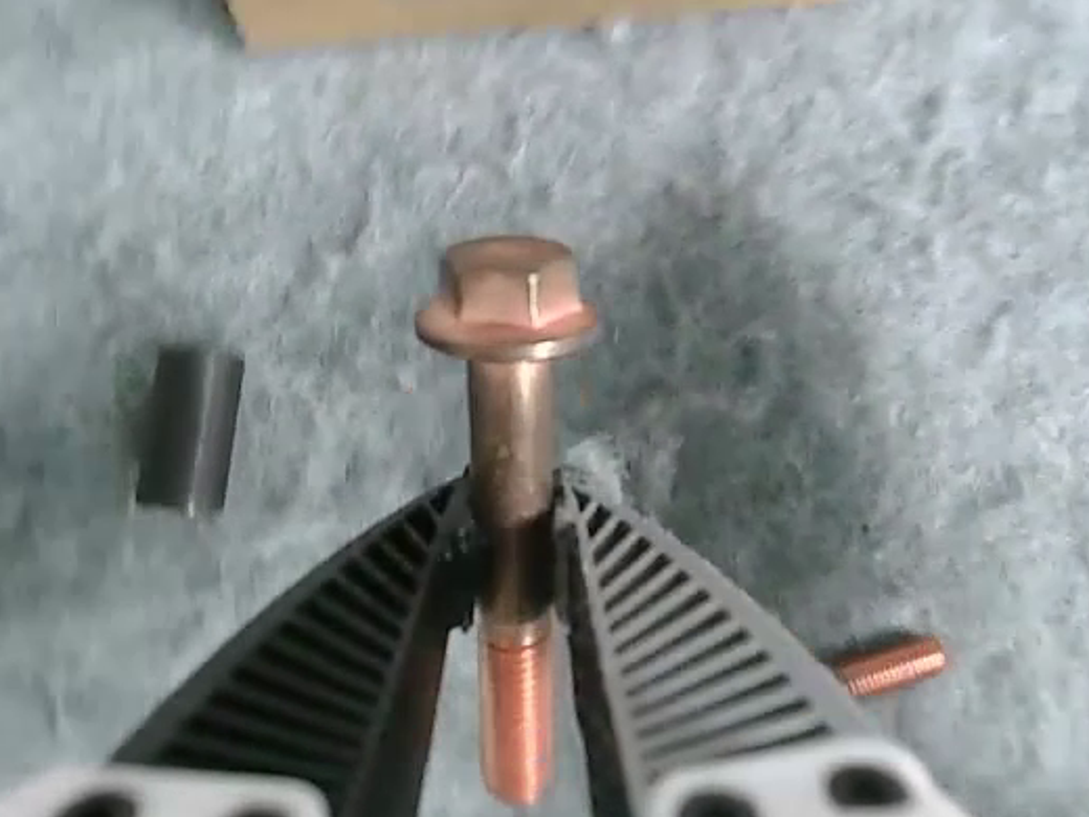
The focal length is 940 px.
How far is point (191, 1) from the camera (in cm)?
24.3
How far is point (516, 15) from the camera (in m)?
0.24
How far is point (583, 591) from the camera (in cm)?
10.8
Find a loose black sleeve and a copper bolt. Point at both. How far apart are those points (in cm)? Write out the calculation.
Loose black sleeve: pixel (193, 430), depth: about 22.0 cm
Copper bolt: pixel (509, 384), depth: about 11.4 cm
Gap in the image plane: about 7.9 cm
Depth gap = 22.0 - 11.4 = 10.6 cm
Straight-line distance = sqrt(gap in the image plane^2 + depth gap^2) = sqrt(7.9^2 + 10.6^2) = 13.2 cm
